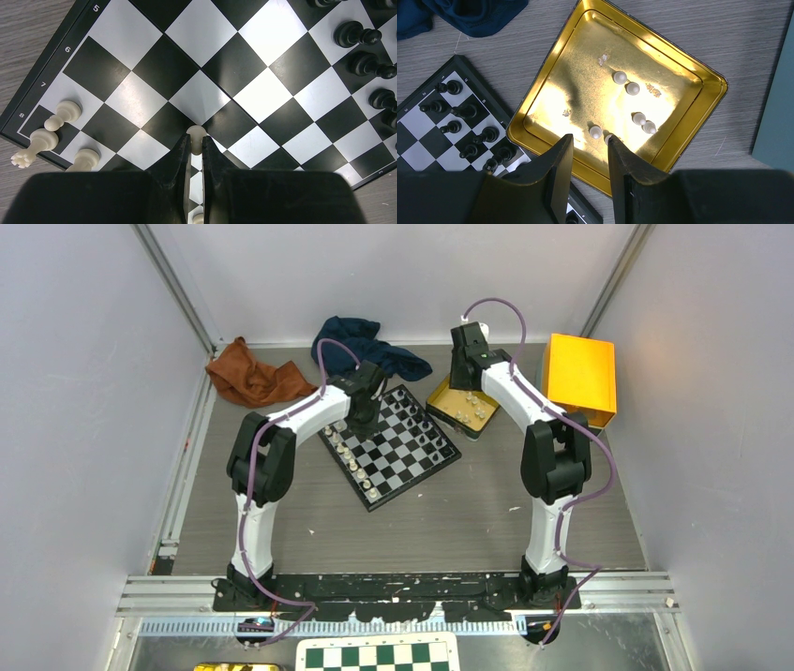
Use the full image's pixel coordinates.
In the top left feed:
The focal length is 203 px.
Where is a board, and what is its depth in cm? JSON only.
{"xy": [164, 65], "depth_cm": 13.1}
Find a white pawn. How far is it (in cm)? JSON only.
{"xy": [196, 132], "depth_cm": 13.9}
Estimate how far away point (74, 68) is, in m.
0.129
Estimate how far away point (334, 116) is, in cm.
15.6
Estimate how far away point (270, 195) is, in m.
0.032
